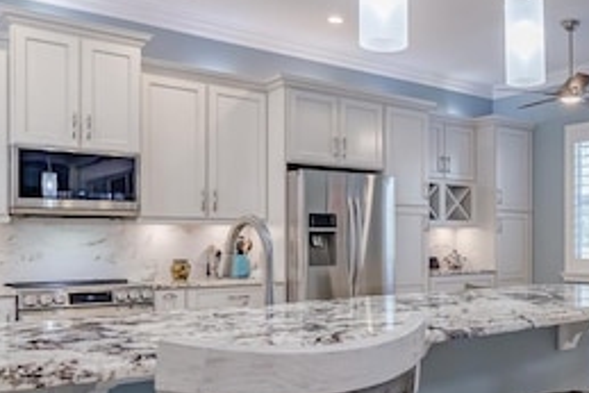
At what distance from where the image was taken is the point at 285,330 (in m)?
1.31

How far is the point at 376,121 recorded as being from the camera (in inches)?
216

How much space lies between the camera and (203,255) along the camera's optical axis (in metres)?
5.24

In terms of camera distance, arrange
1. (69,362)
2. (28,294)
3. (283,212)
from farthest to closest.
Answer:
1. (283,212)
2. (28,294)
3. (69,362)

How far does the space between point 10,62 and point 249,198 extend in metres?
1.66

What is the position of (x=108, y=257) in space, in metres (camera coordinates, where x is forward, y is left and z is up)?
(4.92, 1.22, -0.45)

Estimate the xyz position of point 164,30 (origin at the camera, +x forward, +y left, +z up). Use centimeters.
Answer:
(524, 87, 119)

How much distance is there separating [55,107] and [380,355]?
12.7ft

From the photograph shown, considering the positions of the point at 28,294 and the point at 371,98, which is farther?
the point at 371,98

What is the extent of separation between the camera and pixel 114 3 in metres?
5.02

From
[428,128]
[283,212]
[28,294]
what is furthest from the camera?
[428,128]

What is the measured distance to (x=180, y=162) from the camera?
489 centimetres

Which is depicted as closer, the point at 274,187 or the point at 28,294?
the point at 28,294

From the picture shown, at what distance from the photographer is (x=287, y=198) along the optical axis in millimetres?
5026

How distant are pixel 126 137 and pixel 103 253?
2.78 ft

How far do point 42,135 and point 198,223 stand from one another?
3.84 feet

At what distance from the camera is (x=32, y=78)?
4.40 m

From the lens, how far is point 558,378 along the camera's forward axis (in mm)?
1958

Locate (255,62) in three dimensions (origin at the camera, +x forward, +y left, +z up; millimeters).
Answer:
(5579, 250, 1062)

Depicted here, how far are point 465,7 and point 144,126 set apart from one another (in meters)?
2.38

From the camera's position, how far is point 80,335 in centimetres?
129

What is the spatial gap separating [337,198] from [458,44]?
1.75 metres

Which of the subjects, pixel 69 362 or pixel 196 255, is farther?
pixel 196 255
